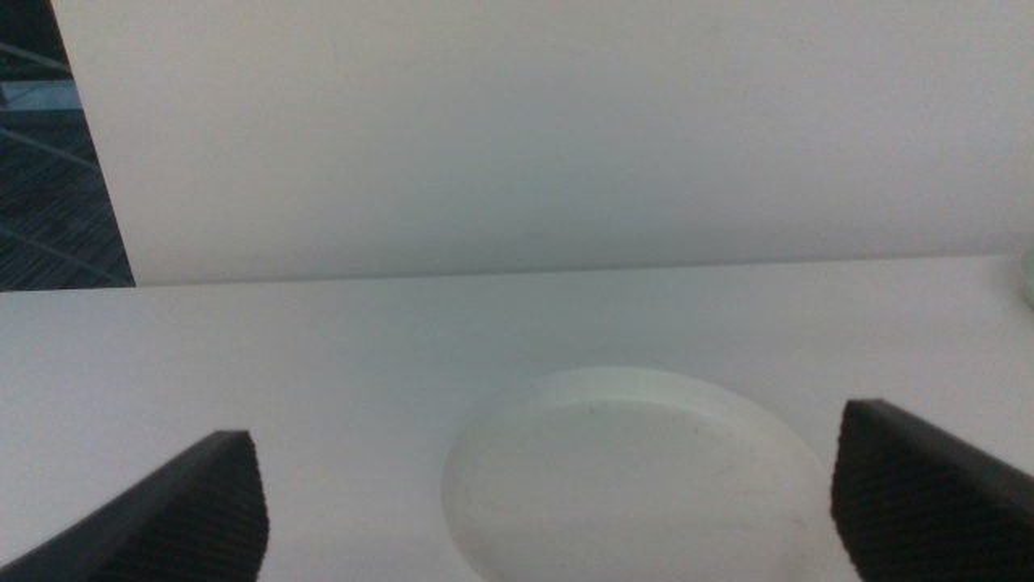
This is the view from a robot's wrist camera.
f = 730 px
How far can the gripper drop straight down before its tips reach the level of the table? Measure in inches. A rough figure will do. The tips are 7 inches up.
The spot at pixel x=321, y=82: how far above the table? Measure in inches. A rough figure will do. Its height is 5 inches.
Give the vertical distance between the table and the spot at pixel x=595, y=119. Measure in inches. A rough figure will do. It's 4 inches up.
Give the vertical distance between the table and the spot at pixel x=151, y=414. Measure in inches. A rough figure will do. It's 0 inches up.
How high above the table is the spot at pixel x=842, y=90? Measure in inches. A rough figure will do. Its height is 5 inches.
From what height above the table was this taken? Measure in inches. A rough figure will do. It's 10 inches up.
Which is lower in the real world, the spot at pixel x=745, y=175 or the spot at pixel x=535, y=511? The spot at pixel x=535, y=511 is lower.
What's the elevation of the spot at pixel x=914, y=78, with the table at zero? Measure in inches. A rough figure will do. Its height is 5 inches.
